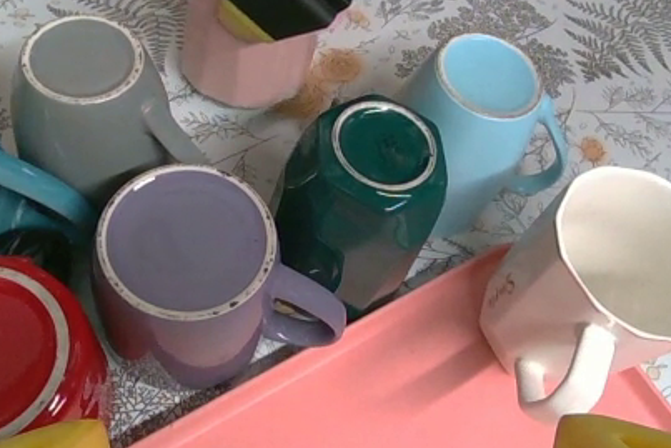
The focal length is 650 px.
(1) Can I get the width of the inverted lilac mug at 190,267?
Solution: 3.6 inches.
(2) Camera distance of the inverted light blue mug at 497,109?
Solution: 12.4 inches.
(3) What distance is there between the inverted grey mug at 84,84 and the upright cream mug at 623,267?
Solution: 10.7 inches.
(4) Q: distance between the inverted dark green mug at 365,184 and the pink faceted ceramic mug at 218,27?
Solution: 5.7 inches.
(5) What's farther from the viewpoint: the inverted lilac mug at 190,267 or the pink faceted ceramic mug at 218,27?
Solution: The pink faceted ceramic mug.
